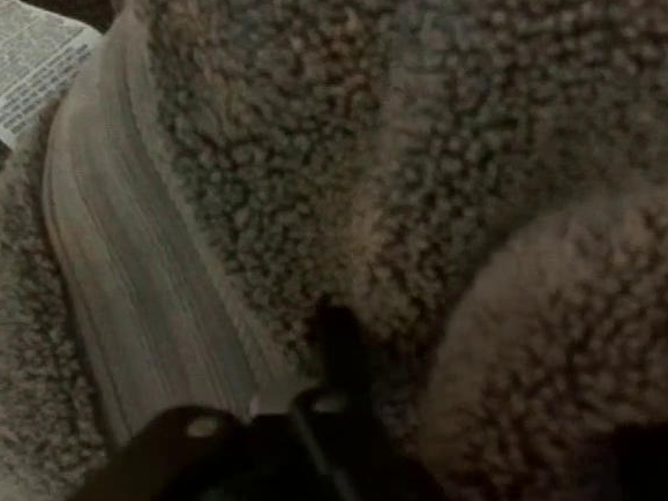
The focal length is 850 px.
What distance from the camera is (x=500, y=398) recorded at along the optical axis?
12.0cm

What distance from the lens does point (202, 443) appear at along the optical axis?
0.11 meters

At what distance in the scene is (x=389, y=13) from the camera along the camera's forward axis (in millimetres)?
123

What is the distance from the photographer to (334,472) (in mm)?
102

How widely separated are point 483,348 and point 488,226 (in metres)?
0.02

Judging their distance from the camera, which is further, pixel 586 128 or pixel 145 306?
pixel 145 306

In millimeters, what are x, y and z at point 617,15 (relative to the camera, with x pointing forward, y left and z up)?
(108, -35, 29)

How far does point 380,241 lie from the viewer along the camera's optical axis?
5.10 inches

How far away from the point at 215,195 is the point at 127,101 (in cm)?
2.7

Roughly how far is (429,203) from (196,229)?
0.05 metres

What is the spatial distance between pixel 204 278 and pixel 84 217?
0.03m

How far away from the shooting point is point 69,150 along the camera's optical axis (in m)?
0.17

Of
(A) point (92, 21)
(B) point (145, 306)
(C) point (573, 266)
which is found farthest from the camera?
(A) point (92, 21)

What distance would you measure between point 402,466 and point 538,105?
0.05 m

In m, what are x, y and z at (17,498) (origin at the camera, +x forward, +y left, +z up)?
(0.179, 0.068, -0.053)

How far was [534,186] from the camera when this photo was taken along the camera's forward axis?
12.0 cm

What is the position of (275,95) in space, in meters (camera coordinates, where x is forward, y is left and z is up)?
(0.134, 0.009, 0.024)

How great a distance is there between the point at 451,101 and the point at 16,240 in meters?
0.11

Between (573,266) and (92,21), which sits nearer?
(573,266)

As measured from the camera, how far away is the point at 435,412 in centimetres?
12.8

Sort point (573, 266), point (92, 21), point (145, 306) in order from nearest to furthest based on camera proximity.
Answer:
point (573, 266)
point (145, 306)
point (92, 21)

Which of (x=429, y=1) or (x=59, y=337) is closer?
(x=429, y=1)

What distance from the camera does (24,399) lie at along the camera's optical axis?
6.92 inches
